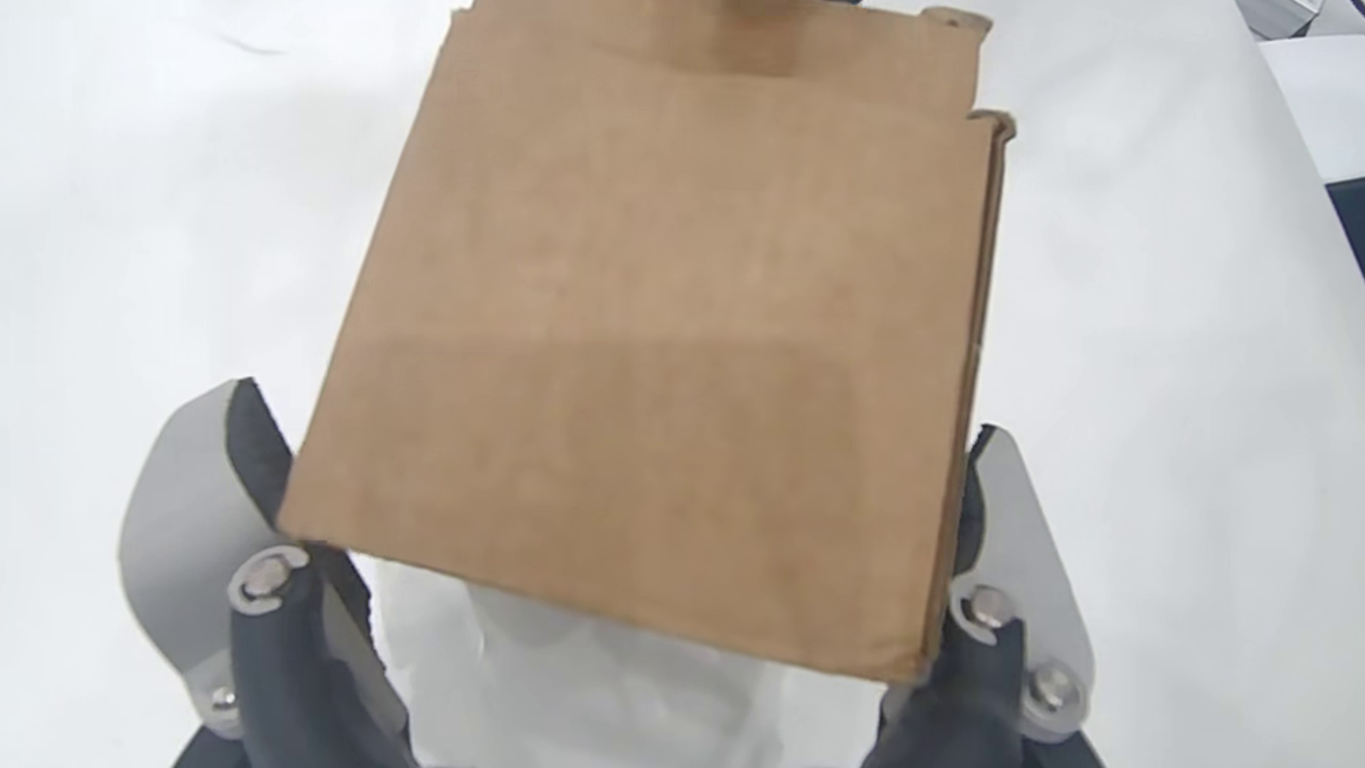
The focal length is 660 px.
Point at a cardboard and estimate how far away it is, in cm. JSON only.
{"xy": [655, 359], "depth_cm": 8.2}
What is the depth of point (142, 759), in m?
0.143
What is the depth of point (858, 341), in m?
0.082
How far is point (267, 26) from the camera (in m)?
0.191
